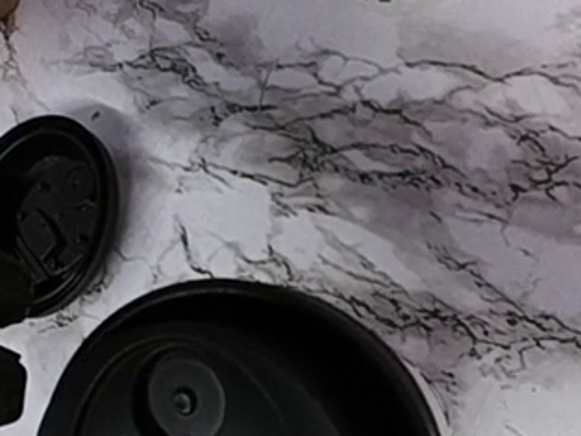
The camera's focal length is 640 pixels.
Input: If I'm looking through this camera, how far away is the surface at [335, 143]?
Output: ~23.6cm.
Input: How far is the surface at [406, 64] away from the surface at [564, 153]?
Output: ~6.8cm.
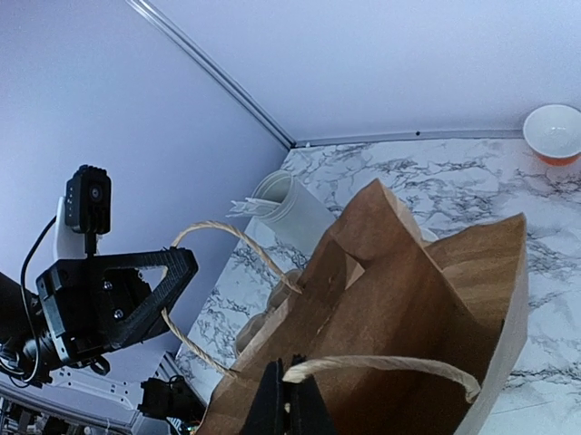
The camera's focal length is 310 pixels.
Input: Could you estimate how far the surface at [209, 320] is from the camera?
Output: ~75.1cm.
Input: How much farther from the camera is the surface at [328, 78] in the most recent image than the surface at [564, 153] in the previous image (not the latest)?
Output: 44.6cm.
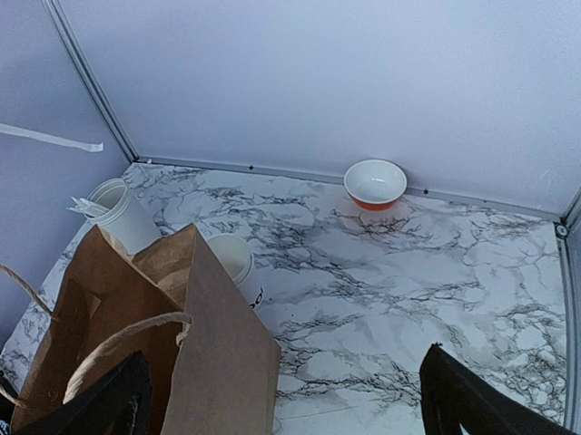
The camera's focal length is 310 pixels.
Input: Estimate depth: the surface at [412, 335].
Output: ~41.8cm.
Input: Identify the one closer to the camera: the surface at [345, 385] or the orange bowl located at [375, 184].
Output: The surface at [345, 385].
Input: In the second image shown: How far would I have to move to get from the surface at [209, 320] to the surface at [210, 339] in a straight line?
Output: ~6.0cm.
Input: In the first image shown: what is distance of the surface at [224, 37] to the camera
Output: ~26.5cm.
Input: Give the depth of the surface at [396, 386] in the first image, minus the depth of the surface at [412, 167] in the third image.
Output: -47.7cm.
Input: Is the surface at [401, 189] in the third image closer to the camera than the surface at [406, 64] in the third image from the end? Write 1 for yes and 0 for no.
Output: 0
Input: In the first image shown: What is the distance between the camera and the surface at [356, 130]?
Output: ~23.5cm.
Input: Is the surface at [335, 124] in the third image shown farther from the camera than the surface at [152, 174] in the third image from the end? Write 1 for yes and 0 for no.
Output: 1
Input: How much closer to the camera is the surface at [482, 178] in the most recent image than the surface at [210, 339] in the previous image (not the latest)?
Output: 17.9cm.
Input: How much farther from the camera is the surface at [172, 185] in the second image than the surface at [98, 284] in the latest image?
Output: 53.2cm.
